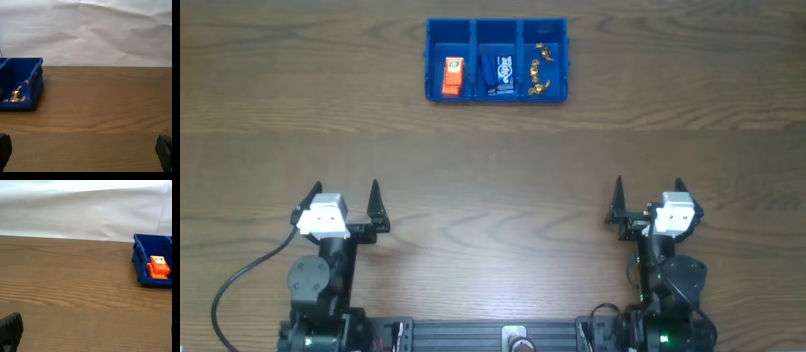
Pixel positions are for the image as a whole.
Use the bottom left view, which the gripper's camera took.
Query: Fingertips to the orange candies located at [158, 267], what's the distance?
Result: 0.335 meters
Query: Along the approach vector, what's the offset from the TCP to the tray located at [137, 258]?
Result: 0.320 meters
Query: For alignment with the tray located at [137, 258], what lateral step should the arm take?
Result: right by 0.109 meters
